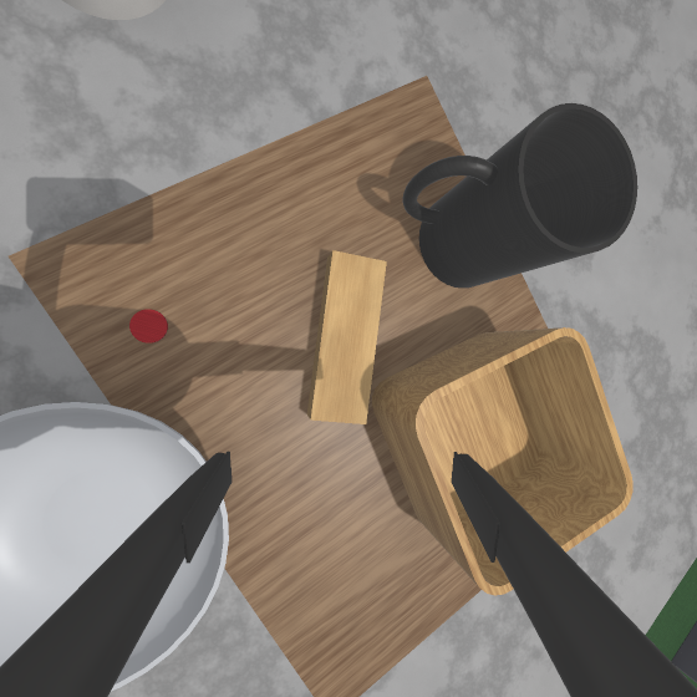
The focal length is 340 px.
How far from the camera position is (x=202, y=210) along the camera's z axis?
0.783 feet

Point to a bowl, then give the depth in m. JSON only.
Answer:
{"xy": [88, 512], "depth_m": 0.219}

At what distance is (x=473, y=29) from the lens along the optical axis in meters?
0.292

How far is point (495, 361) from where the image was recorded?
0.206 metres

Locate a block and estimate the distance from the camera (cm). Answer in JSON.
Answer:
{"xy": [346, 339], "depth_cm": 24.4}

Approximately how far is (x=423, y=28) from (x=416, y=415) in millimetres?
318

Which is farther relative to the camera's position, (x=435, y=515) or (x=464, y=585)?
(x=464, y=585)

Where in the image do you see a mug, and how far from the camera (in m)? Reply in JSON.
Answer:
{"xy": [499, 214], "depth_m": 0.189}

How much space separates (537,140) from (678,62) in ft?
1.052

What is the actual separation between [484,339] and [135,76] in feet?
1.022

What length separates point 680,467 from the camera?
0.355 meters

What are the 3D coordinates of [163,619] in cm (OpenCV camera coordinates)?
(-11.6, 16.9, 21.1)

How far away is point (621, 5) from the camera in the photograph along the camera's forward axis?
33.2cm

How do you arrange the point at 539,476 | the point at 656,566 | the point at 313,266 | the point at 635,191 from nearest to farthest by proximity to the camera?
the point at 635,191 < the point at 313,266 < the point at 539,476 < the point at 656,566

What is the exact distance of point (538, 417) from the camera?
289 mm

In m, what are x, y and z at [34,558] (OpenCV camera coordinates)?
(-0.197, 0.132, 0.211)

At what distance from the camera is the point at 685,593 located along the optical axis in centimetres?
128.0

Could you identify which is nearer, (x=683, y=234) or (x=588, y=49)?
(x=588, y=49)

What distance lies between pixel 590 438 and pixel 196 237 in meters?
0.319

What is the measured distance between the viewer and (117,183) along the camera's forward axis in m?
0.226

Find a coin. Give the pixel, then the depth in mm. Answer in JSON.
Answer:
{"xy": [148, 326], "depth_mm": 229}

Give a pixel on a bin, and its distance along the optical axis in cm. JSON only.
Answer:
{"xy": [512, 435], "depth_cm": 29.9}
